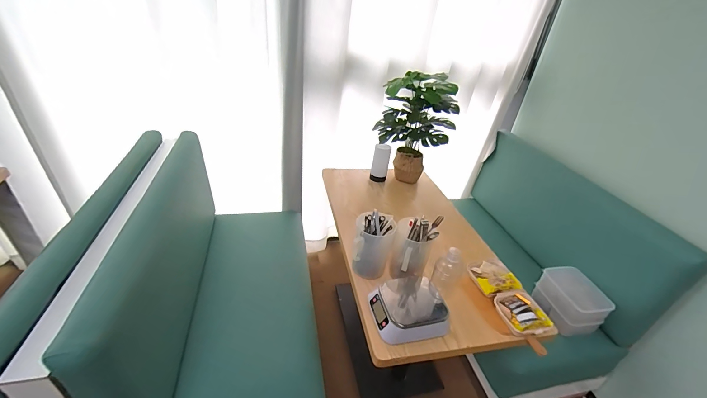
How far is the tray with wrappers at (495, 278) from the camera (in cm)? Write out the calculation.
Edge pixels: (468, 267), (522, 288)
Actual size ≈ 19.9 cm
Apparent size = √((522 - 468)² + (288 - 267)²) = 58 px
Focal length ≈ 320 px
Distance from the camera = focal length × actual size / apparent size = 320 × 19.9 / 58 = 109.8 cm
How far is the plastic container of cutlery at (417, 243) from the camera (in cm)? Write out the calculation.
Edge pixels: (423, 216), (411, 276)
Actual size ≈ 19.7 cm
Apparent size = √((423 - 411)² + (276 - 216)²) = 61 px
Distance from the camera = focal length × actual size / apparent size = 320 × 19.7 / 61 = 103.3 cm
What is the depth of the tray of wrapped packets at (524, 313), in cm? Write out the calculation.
Edge pixels: (505, 292), (537, 334)
Actual size ≈ 16.5 cm
Apparent size = √((537 - 505)² + (334 - 292)²) = 53 px
Distance from the camera = focal length × actual size / apparent size = 320 × 16.5 / 53 = 99.6 cm
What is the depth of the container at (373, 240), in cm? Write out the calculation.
Edge pixels: (377, 210), (369, 279)
Actual size ≈ 23.6 cm
Apparent size = √((377 - 369)² + (279 - 210)²) = 69 px
Distance from the camera = focal length × actual size / apparent size = 320 × 23.6 / 69 = 109.4 cm
